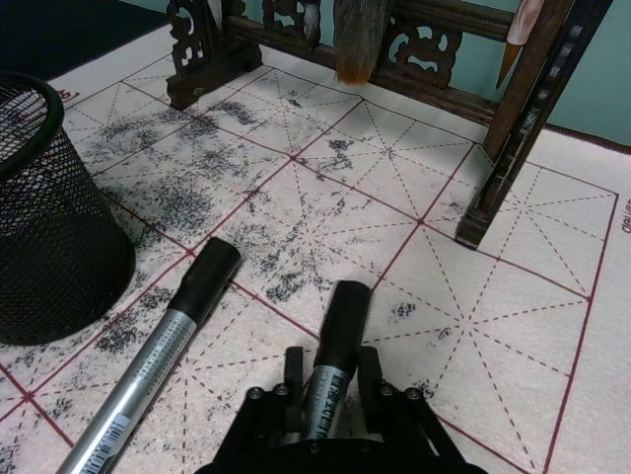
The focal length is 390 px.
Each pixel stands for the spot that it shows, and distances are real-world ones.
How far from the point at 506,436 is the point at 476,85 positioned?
0.887 ft

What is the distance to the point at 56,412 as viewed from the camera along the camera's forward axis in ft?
0.569

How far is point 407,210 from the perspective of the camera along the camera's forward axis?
251mm

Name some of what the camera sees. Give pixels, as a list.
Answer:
- black wire-mesh pen holder (44,227)

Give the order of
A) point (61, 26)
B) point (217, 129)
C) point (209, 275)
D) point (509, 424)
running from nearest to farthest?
point (509, 424)
point (209, 275)
point (217, 129)
point (61, 26)

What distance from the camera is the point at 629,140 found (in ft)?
0.971

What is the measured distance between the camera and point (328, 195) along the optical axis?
259mm

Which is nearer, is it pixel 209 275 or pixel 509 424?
pixel 509 424

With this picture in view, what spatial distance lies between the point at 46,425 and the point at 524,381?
218 millimetres

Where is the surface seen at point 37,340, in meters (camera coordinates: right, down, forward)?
(-0.136, 0.051, 0.190)

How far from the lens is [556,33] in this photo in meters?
0.177

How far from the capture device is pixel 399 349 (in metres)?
0.193

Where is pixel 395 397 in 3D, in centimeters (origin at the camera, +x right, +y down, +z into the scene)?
(3.0, 5.7, 13.9)

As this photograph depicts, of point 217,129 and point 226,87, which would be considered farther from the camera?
point 226,87

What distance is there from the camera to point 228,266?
20.9 cm

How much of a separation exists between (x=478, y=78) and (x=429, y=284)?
20.3 cm

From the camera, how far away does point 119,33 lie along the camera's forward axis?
421 millimetres

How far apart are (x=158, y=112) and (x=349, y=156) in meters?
0.167
